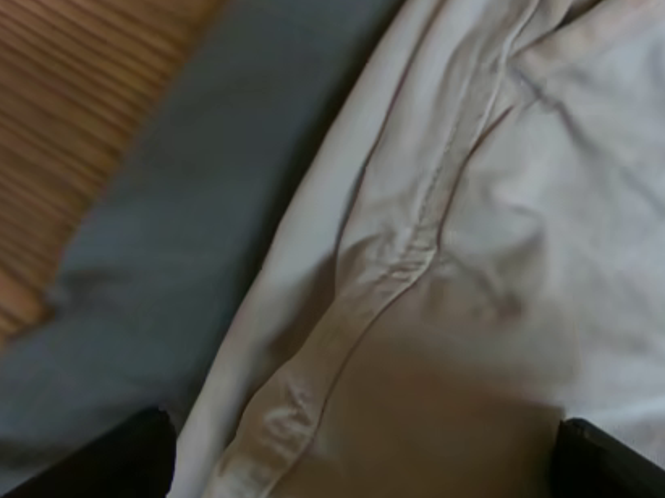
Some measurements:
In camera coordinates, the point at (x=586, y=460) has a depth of 3.1 in.
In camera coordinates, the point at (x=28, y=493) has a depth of 2.5 in.
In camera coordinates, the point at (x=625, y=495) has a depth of 2.7 in.
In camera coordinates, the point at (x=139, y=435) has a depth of 3.3 in.
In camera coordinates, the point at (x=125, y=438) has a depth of 3.2 in.
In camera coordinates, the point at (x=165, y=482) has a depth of 3.7 in.
